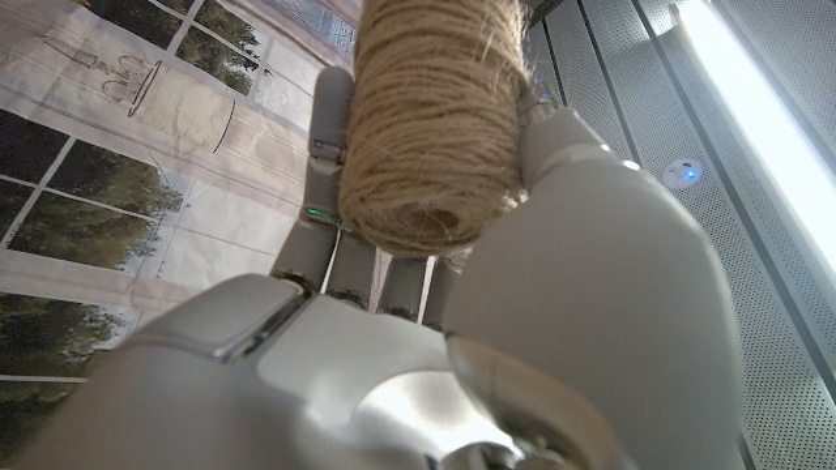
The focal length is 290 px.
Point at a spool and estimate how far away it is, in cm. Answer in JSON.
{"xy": [438, 119], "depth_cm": 8.7}
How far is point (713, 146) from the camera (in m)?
1.018
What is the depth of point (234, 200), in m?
0.488
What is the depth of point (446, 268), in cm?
12.7
